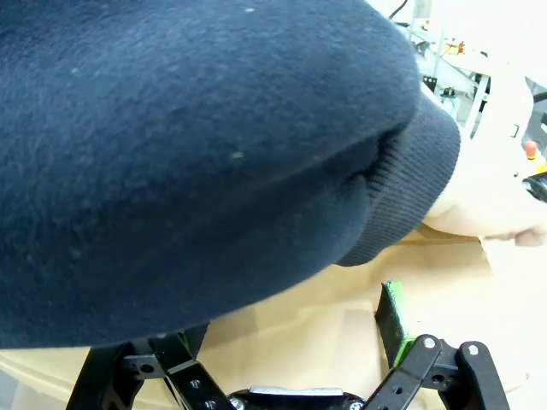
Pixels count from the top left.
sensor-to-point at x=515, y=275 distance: 28.6 cm
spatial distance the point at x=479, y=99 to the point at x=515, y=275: 163.7 cm
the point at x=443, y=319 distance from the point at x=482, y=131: 53.9 cm
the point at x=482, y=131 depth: 58.3 cm
